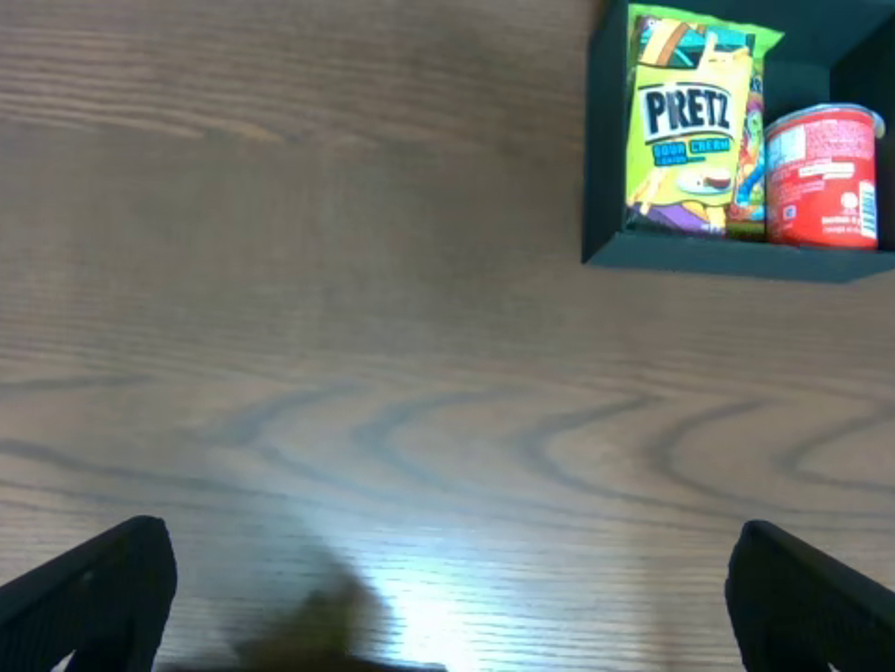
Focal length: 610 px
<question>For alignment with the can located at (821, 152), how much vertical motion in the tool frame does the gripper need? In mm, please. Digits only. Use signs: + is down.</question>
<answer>-6</answer>
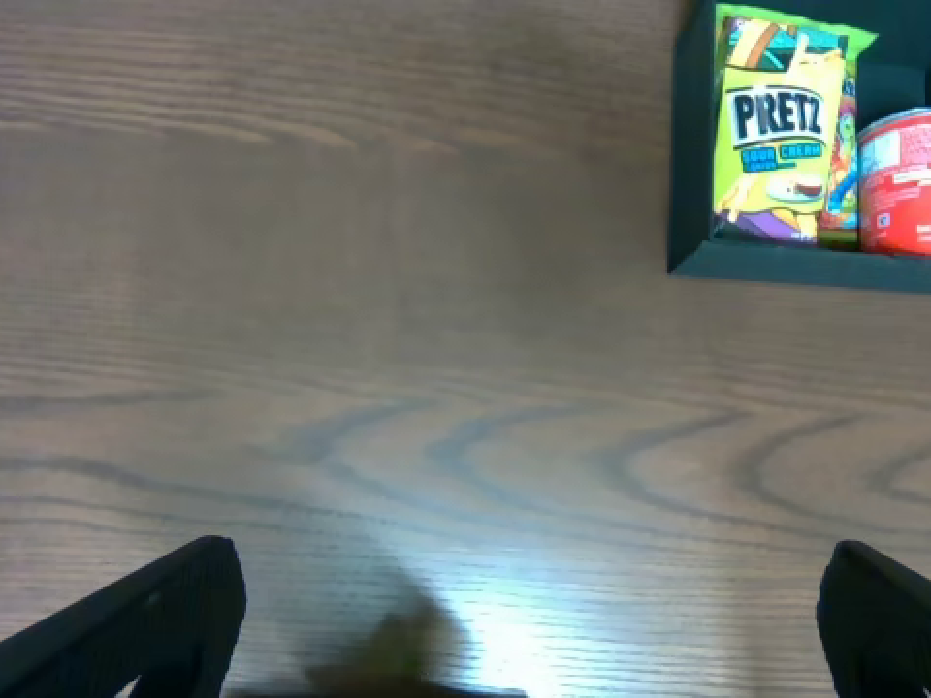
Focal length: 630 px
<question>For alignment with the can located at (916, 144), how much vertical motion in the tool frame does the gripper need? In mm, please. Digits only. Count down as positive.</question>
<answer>-14</answer>
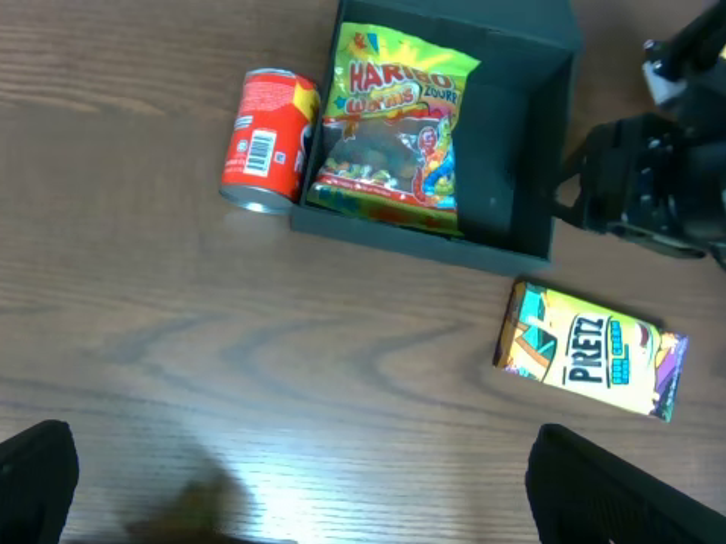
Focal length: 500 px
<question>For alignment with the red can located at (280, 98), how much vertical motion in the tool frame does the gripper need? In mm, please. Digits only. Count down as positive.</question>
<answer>-24</answer>
